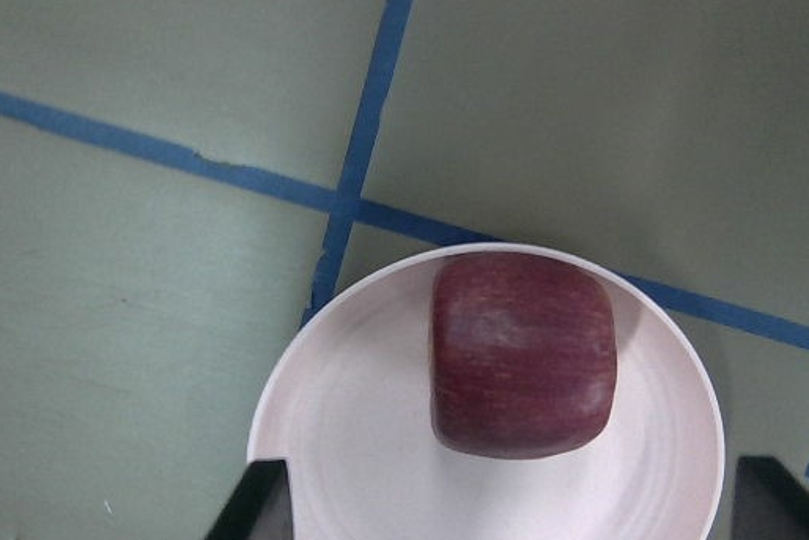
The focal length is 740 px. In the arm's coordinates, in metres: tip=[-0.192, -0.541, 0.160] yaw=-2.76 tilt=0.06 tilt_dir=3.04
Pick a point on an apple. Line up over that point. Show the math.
Apple: at (523, 326)
Spot straight below the gripper: (483, 359)
Offset right in the image ≈ 0.013 m
Offset up in the image ≈ 0.010 m
Image right, in the arm's axes = (cos(yaw), sin(yaw)) = (cos(-2.76), sin(-2.76)) = (-0.928, -0.372)
Image up, in the arm's axes = (-sin(yaw), cos(yaw)) = (0.372, -0.928)
Move = offset right * image right + offset up * image up = 0.013 * (-0.928, -0.372) + 0.010 * (0.372, -0.928) = (-0.008, -0.014) m
Target = tip + move = (-0.192, -0.541) + (-0.008, -0.014) = (-0.200, -0.555) m
Distance to move = sqrt((-0.008)^2 + (-0.014)^2) = 0.016 m
Lined up already (within 0.02 m)? 0.016 < 0.02, so yes
